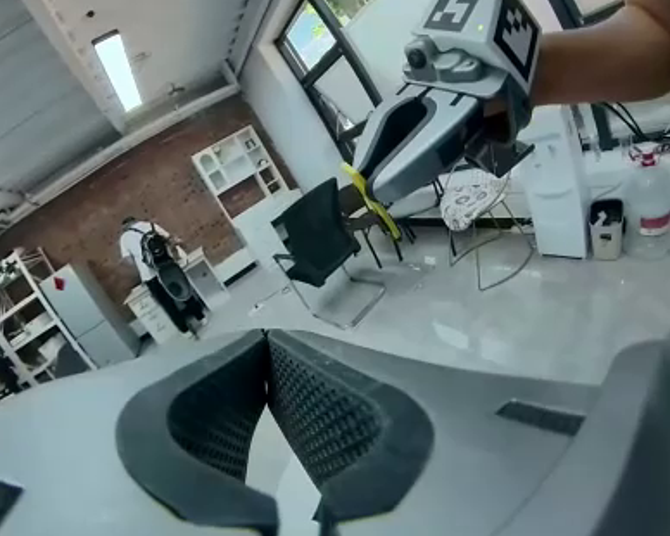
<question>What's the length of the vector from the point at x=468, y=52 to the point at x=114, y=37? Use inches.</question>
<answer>Around 91.3 in</answer>
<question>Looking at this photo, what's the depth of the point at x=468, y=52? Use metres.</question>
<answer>Around 0.163 m</answer>
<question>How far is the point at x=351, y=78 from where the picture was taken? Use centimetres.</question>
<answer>Around 270.9 cm</answer>
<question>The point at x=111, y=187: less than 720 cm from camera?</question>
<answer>Yes</answer>
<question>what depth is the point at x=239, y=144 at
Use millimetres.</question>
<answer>Around 3776 mm</answer>
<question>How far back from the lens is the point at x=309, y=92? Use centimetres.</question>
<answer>Around 318.4 cm</answer>
